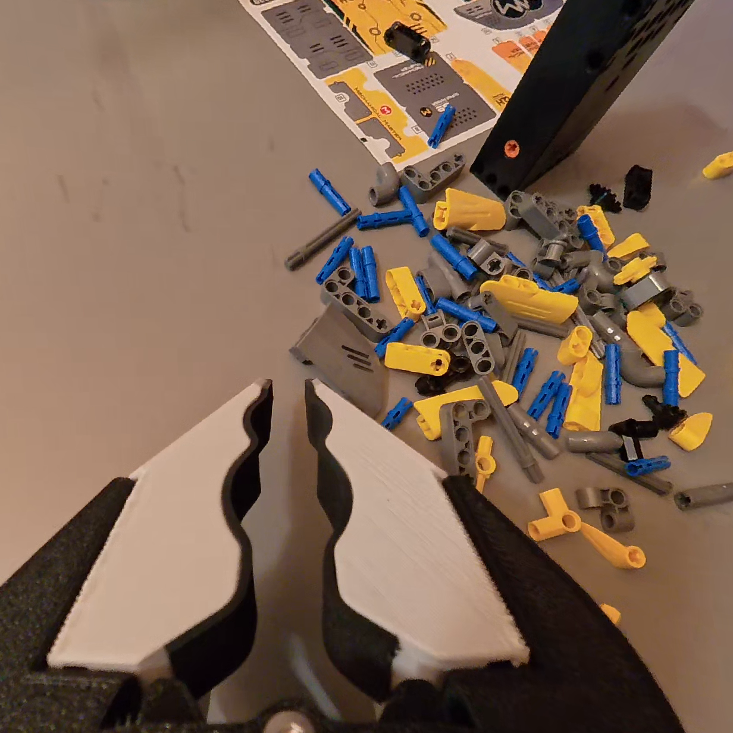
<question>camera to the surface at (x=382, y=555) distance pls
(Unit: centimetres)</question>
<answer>The depth is 7.6 cm.</answer>
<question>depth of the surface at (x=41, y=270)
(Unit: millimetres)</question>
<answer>The surface at (x=41, y=270) sits about 170 mm away.</answer>
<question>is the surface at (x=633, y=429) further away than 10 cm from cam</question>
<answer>Yes</answer>
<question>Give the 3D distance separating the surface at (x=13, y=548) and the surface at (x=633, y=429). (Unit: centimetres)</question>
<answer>Best guess: 22.0 cm.</answer>
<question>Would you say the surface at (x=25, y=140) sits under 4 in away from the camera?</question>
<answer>No</answer>
